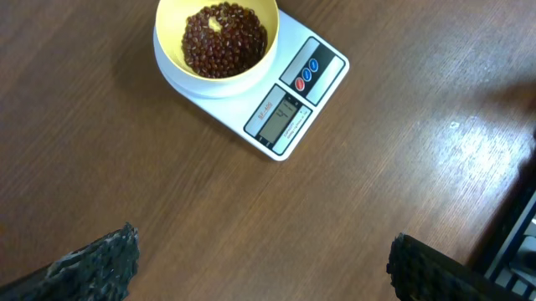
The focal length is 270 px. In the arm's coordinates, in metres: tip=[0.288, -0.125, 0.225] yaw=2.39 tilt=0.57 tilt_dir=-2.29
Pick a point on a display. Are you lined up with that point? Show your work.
Display: pixel (278, 121)
Going straight down, the gripper lands at: (271, 201)
Offset right in the image ~ 0.007 m
Offset up in the image ~ 0.095 m
Image right, in the arm's axes = (cos(yaw), sin(yaw)) = (cos(2.39), sin(2.39)) = (-0.731, 0.683)
Image up, in the arm's axes = (-sin(yaw), cos(yaw)) = (-0.683, -0.731)
Move = offset right * image right + offset up * image up = 0.007 * (-0.731, 0.683) + 0.095 * (-0.683, -0.731) = (-0.070, -0.065) m
Target = tip + move = (0.288, -0.125) + (-0.070, -0.065) = (0.218, -0.190) m
Distance to move = sqrt((-0.070)**2 + (-0.065)**2) = 0.096 m
Lined up (within 0.02 m)? 0.096 >= 0.02, so no
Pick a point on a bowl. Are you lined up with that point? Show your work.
Bowl: pixel (172, 12)
Going straight down, the gripper lands at: (271, 201)
Offset right in the image ~ -0.104 m
Offset up in the image ~ 0.196 m
Image right, in the arm's axes = (cos(yaw), sin(yaw)) = (cos(2.39), sin(2.39)) = (-0.731, 0.683)
Image up, in the arm's axes = (-sin(yaw), cos(yaw)) = (-0.683, -0.731)
Move = offset right * image right + offset up * image up = -0.104 * (-0.731, 0.683) + 0.196 * (-0.683, -0.731) = (-0.058, -0.214) m
Target = tip + move = (0.288, -0.125) + (-0.058, -0.214) = (0.230, -0.339) m
Distance to move = sqrt((-0.058)**2 + (-0.214)**2) = 0.222 m
Lined up (within 0.02 m)? 0.222 >= 0.02, so no
